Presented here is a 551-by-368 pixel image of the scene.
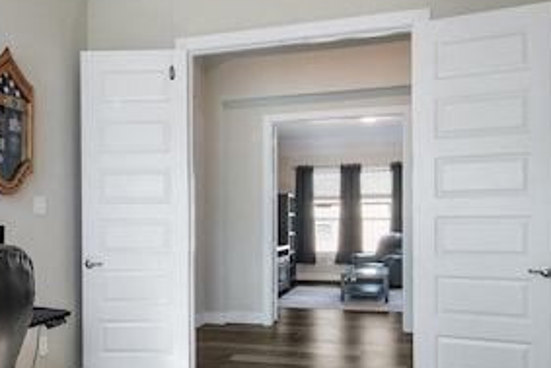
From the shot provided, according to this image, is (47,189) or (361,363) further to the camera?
(361,363)

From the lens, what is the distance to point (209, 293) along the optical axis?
19.9 ft

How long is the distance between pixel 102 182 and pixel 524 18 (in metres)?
2.70

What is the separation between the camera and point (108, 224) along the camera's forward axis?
138 inches

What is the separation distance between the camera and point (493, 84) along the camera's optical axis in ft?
10.3

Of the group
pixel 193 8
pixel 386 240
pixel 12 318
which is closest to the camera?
pixel 12 318

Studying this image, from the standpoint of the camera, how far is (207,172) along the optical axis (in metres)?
6.19

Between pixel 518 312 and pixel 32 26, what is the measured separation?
334cm

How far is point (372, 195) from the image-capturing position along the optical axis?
1074 centimetres

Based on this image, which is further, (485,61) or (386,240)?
(386,240)

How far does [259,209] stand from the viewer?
19.9ft

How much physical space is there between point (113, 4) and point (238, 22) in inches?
38.4

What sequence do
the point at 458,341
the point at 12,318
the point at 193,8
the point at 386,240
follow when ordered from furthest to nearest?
1. the point at 386,240
2. the point at 193,8
3. the point at 458,341
4. the point at 12,318

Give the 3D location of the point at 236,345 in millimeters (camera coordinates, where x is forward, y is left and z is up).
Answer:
(4935, 395, -1563)

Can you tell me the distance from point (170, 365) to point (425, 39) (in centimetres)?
260

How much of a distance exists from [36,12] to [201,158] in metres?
2.98

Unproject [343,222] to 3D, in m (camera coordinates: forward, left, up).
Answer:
(10.72, -1.29, -0.82)

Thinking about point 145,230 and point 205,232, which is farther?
point 205,232

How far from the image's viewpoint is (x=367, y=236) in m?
10.8

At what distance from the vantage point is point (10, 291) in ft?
5.20

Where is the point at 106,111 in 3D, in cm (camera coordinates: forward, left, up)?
(356, 117, 48)

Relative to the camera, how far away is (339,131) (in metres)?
10.4

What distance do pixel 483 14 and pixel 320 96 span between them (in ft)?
9.49
